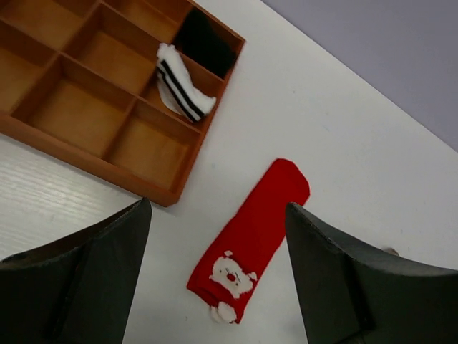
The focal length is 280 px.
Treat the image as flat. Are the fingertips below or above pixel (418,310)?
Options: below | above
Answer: above
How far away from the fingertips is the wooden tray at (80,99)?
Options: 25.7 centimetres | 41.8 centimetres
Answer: 25.7 centimetres
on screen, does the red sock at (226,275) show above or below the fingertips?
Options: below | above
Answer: below
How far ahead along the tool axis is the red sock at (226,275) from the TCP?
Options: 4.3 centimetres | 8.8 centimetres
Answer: 4.3 centimetres
